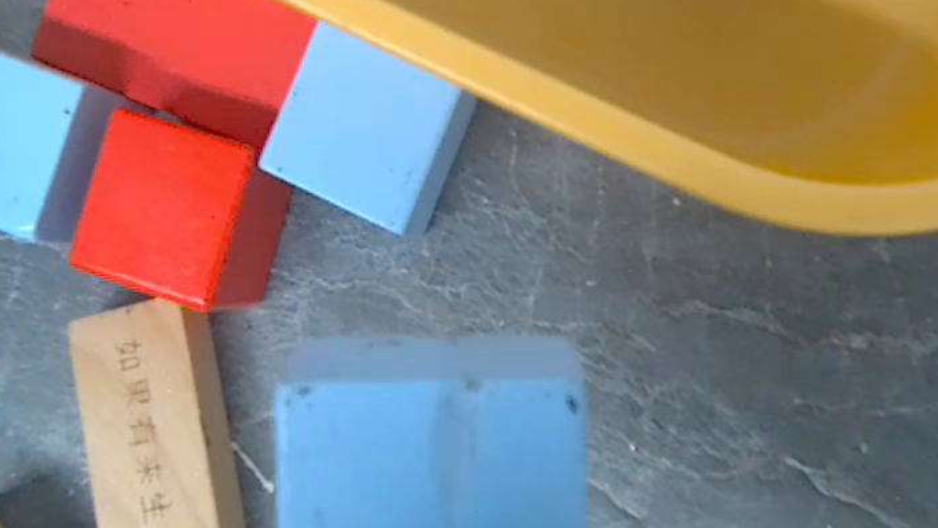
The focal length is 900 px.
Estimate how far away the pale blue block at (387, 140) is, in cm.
16.3
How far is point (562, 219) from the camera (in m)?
0.184
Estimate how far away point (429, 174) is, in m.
0.160
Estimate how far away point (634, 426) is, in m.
0.177
